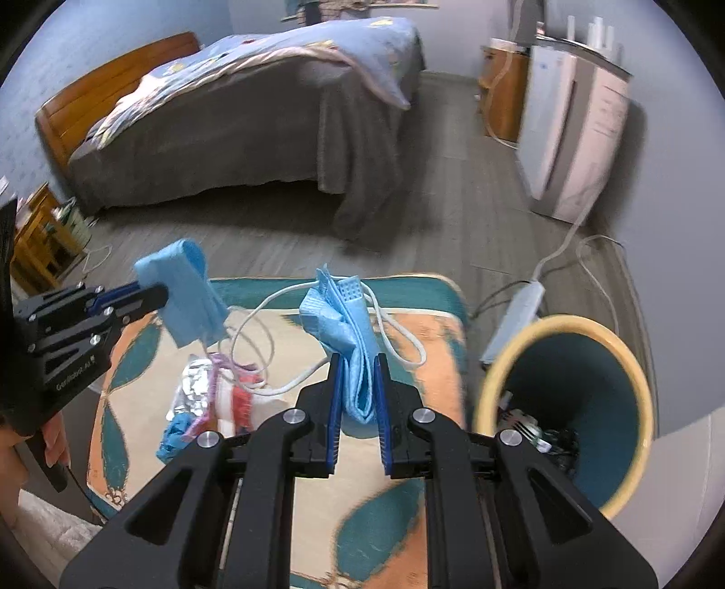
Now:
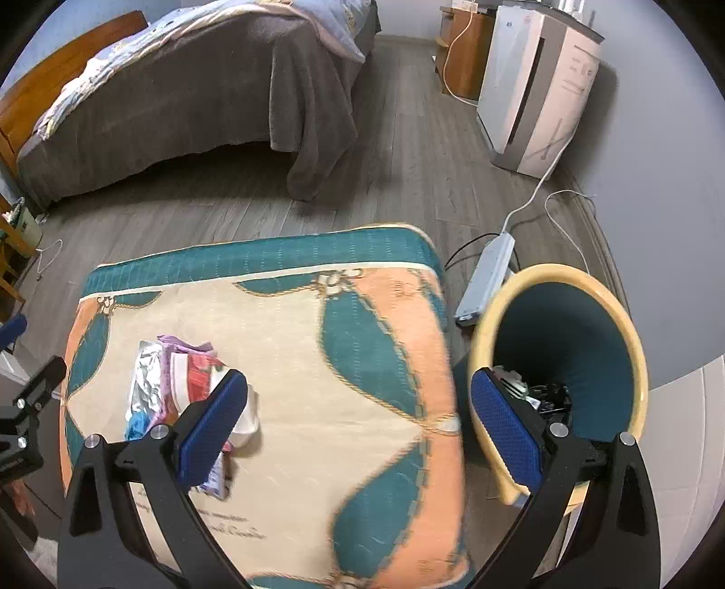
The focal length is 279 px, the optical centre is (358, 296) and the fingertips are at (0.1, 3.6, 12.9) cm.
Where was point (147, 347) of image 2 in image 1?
[196, 360]
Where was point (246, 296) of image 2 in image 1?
[290, 327]
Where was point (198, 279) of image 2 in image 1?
[248, 308]
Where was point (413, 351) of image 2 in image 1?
[430, 389]
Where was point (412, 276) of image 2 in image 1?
[437, 323]
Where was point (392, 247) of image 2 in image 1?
[423, 295]
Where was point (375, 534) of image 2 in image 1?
[374, 542]
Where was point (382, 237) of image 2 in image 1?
[414, 285]
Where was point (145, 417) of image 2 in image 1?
[187, 419]
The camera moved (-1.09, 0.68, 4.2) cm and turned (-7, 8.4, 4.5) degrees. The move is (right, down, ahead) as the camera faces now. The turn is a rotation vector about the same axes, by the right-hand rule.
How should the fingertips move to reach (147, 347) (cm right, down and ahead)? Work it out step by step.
Same point in image 1: (196, 360)
Lens distortion: too large to triangulate
Depth: about 24.3 cm
Right of the camera: about -23.7 cm
Down from the camera: about 5.7 cm
From the fingertips = (right, down, depth) - fingertips = (-23.7, 5.7, 24.3) - (0.1, 3.6, 12.9) = (-23.8, 2.1, 11.4) cm
Between the fingers? no
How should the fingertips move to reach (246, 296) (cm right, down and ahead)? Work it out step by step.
Same point in image 1: (290, 327)
Lens distortion: small
Corrected for the turn = (290, 327) rotated by (7, -8.4, -4.5) degrees = (247, 301)
Shift in y = 301 - 296 = 5 px, too small to triangulate
Depth: about 27.3 cm
Right of the camera: about -11.6 cm
Down from the camera: about -0.1 cm
From the fingertips = (right, down, depth) - fingertips = (-11.6, -0.1, 27.3) - (0.1, 3.6, 12.9) = (-11.7, -3.7, 14.4) cm
Between the fingers? no
